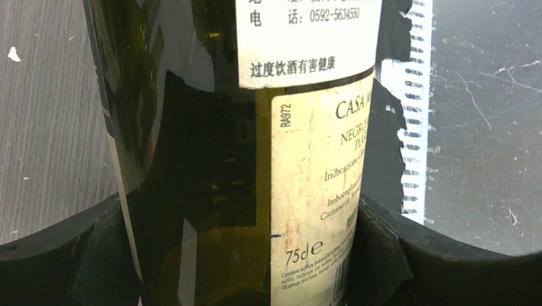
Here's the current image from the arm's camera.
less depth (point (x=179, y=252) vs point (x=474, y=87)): point (x=179, y=252)
